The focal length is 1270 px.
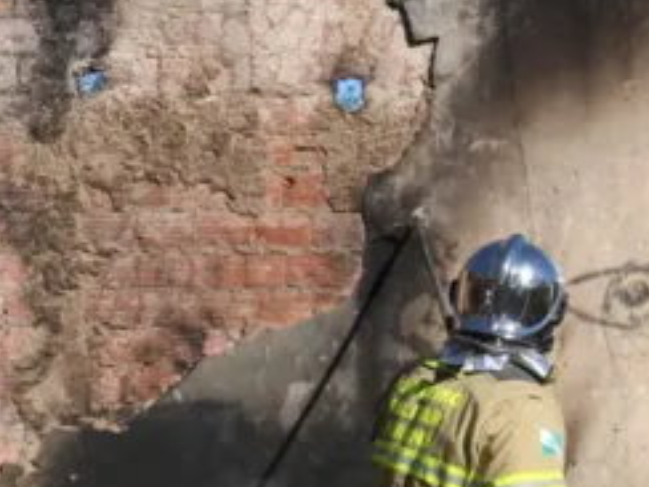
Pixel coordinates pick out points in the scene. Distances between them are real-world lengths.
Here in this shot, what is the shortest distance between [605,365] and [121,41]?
8.61 ft

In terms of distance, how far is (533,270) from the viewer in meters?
3.62

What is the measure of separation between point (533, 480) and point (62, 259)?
3.11 metres

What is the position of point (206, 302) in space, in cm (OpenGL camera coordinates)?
(-54, -27, -579)

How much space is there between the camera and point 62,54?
5.70 m

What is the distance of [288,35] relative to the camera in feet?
19.1

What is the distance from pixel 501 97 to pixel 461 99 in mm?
179

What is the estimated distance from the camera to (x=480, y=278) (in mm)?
3636

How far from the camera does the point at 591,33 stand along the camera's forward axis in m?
6.02

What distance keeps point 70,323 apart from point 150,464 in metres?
0.75

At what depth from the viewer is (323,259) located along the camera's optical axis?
19.2ft

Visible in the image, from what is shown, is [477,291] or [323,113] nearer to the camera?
[477,291]

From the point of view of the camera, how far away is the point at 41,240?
5688 millimetres

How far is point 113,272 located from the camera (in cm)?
574

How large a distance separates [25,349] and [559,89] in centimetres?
269

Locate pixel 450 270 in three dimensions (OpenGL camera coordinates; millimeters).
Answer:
(546, -119, -5852)

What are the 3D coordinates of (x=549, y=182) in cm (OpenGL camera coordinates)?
(98, 27, -596)

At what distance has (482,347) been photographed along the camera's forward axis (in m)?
3.54

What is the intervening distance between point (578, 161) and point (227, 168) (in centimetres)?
157

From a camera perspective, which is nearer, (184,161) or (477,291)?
(477,291)

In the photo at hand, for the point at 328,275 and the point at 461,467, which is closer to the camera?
the point at 461,467
